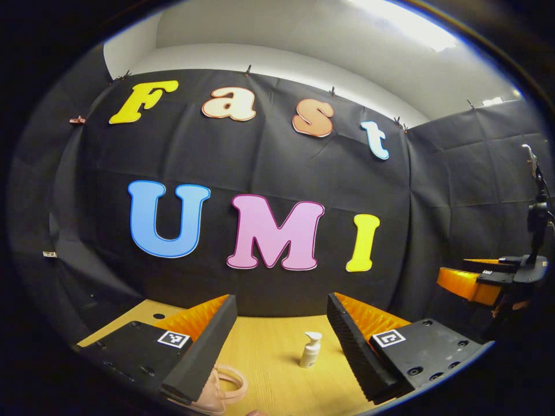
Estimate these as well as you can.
What depth does the camera see pixel x=417, y=144 at? (Unit: cm)
110.6
Depth of pixel x=199, y=334 from the viewer? (Unit: cm)
7.8
Please tell me the depth of pixel x=245, y=193 as seen from the camera. (Unit: cm)
73.0
How far is it from pixel x=245, y=193 over to the pump bottle @ x=309, y=349? (Unit: cm)
67.2
If I'm looking through this camera, how far away is the pump bottle @ x=309, y=349? (Unit: cm)
39.1
